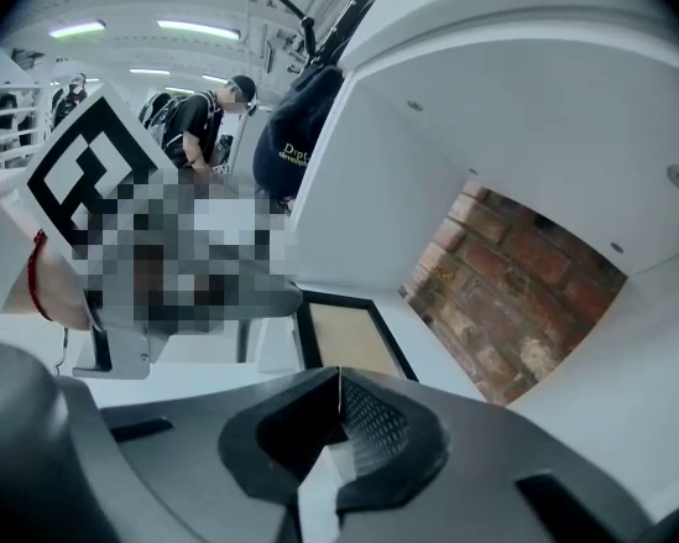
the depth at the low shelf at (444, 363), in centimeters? Roughly 22.4 centimeters from the viewpoint.
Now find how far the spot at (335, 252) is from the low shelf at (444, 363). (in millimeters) Just about 216 millimeters.
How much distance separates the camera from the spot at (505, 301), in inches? The camera is 9.7 inches from the spot at (505, 301).
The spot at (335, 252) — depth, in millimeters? Approximately 237 millimeters.
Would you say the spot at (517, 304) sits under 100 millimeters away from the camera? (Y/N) N
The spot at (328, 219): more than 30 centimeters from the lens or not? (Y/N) N
